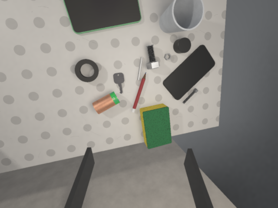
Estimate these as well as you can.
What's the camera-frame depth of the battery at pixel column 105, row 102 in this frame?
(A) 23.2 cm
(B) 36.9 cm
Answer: (B) 36.9 cm
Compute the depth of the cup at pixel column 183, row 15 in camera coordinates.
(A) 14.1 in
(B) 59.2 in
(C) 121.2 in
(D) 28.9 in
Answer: (A) 14.1 in
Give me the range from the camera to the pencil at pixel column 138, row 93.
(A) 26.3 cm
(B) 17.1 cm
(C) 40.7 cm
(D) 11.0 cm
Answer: (C) 40.7 cm
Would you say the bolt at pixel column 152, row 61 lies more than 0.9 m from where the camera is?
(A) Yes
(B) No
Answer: (B) No
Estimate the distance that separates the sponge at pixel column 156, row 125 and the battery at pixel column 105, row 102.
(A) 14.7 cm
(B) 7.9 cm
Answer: (A) 14.7 cm
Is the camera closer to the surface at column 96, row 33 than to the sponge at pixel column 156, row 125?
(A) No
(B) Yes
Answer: (B) Yes
